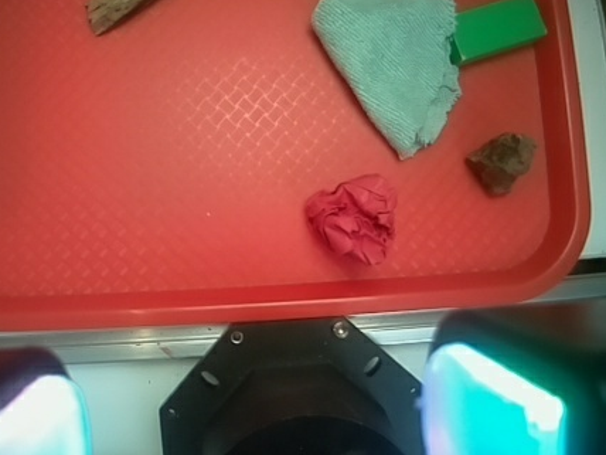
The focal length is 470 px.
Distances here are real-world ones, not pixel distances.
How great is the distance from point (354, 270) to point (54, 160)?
0.192m

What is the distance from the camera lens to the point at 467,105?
0.954 ft

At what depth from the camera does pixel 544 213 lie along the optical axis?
297mm

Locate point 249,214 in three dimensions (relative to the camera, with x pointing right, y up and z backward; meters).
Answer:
(-0.032, 0.008, -0.281)

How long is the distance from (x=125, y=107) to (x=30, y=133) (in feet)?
0.196

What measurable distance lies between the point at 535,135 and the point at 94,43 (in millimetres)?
280

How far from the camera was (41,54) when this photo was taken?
265mm

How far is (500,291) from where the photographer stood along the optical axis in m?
0.277

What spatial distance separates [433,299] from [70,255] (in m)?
0.214

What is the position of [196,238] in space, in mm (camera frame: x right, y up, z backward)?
(-63, -7, -276)

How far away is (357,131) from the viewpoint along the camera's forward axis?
28.6 centimetres

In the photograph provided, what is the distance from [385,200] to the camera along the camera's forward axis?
0.251m

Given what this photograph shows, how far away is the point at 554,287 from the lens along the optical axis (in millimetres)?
284

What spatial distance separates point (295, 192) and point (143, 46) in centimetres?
12.8

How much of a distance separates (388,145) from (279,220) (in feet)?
0.264

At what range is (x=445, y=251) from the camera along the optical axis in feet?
0.948

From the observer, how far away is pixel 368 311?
26.9 cm

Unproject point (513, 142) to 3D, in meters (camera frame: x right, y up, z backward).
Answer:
(0.115, 0.046, -0.259)
